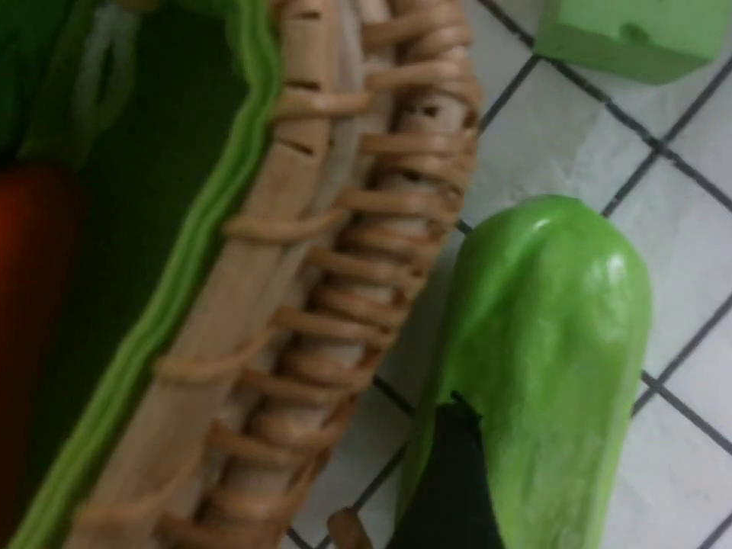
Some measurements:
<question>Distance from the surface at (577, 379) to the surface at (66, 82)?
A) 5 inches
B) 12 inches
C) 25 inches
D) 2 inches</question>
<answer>A</answer>
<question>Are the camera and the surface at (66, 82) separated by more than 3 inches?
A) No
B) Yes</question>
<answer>B</answer>
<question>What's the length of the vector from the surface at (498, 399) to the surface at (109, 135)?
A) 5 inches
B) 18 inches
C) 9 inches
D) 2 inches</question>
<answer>A</answer>
